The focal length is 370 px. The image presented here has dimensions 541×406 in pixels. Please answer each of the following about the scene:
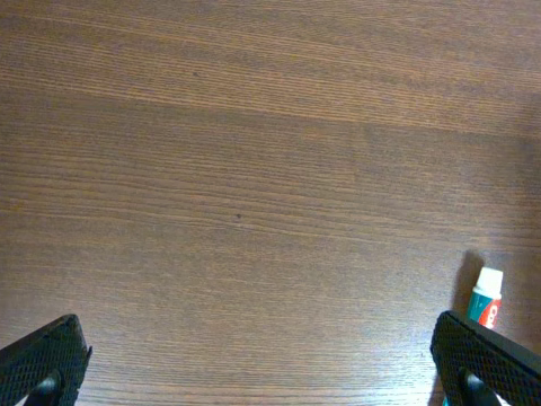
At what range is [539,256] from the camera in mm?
338

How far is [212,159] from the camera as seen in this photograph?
317mm

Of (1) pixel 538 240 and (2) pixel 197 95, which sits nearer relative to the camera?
(2) pixel 197 95

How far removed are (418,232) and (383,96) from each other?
0.12m

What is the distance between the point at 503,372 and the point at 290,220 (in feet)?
0.83

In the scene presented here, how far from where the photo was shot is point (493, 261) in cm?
33.5

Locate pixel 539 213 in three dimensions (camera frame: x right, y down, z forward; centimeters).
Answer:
(24.6, 1.0, 33.6)

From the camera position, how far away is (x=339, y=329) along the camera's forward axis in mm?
328

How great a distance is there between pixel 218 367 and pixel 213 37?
288 millimetres

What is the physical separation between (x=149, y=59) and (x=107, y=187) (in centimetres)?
11.6

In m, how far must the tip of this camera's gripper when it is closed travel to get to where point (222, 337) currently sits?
0.25

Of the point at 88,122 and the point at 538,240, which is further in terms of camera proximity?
the point at 538,240

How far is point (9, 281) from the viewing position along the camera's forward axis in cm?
31.0

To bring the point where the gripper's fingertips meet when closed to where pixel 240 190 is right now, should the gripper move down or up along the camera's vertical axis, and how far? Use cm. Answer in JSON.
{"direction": "up", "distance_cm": 4.5}

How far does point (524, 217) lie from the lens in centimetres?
33.6

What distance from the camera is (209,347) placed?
1.055 feet

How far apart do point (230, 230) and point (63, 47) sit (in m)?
0.21

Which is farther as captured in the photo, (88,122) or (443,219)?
(443,219)

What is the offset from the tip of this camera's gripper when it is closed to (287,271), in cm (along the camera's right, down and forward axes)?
(1.8, 2.6, 22.9)

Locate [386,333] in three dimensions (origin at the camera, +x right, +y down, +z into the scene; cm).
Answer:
(10.4, 11.8, 33.1)

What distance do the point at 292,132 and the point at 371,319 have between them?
0.18 metres

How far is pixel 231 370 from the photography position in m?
0.32

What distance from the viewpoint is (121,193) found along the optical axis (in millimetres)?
313

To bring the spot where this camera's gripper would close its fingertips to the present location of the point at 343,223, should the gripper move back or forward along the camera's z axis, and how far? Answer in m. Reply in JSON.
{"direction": "forward", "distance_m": 0.231}

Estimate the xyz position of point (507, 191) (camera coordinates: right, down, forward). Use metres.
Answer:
(0.215, -0.011, 0.334)
